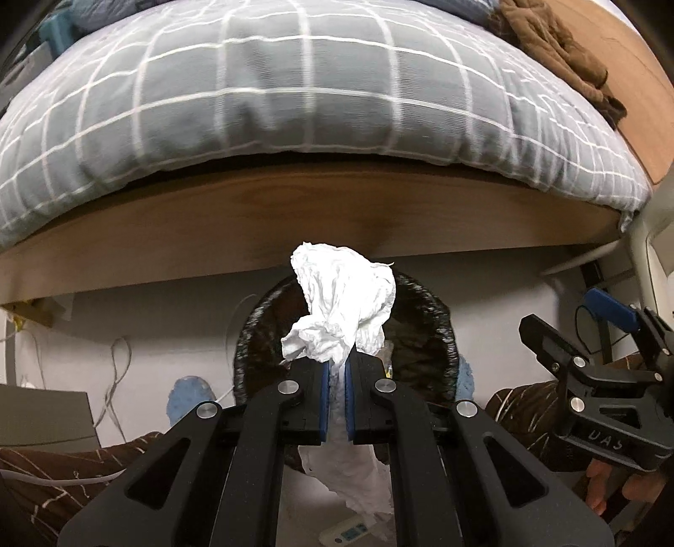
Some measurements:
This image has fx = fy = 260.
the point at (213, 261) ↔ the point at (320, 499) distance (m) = 0.524
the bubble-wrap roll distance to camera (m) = not visible
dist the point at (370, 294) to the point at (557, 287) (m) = 0.984
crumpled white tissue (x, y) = (343, 305)
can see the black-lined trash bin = yes
